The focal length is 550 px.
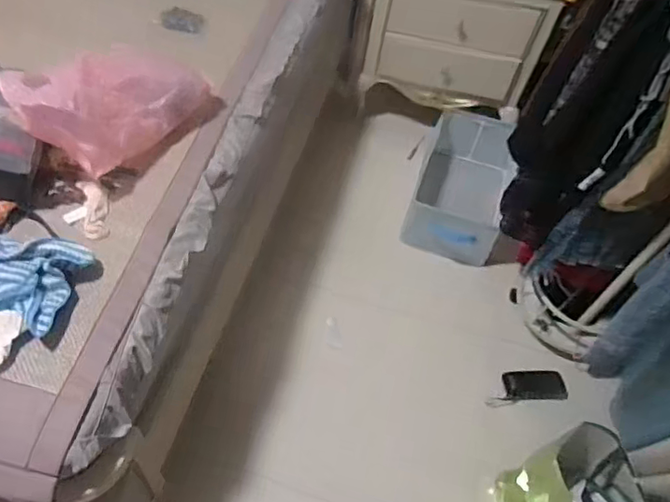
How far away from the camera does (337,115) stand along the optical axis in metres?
2.01

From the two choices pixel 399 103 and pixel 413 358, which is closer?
pixel 413 358

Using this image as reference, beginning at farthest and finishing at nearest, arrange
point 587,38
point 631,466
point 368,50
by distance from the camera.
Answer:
point 368,50 → point 587,38 → point 631,466

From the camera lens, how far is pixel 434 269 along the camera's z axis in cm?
174.7

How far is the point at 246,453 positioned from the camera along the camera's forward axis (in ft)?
4.60

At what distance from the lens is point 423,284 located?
1.73 meters

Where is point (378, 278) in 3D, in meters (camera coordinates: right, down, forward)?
(0.130, 0.091, 1.769)

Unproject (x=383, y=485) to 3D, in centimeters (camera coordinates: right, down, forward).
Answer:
(12.1, 60.7, 140.3)

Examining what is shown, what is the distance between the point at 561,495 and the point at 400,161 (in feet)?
3.85

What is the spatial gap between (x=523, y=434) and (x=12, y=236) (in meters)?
1.30

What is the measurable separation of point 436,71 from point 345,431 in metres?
1.16

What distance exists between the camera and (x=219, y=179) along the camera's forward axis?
1.14 metres

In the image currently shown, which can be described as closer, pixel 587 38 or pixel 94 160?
pixel 94 160

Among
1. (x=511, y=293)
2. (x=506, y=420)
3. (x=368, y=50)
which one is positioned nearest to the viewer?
(x=506, y=420)

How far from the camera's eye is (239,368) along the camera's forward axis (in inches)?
60.54

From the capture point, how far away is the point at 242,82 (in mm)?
1328

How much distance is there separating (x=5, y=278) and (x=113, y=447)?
342mm

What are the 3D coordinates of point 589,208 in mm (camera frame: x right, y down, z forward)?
(555, -86, 1318)

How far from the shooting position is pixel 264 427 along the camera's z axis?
4.767 feet

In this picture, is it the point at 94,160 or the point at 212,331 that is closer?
the point at 94,160

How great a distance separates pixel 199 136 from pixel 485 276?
37.19 inches

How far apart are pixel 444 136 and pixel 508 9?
1.326 feet

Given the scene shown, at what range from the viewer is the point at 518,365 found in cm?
154.3
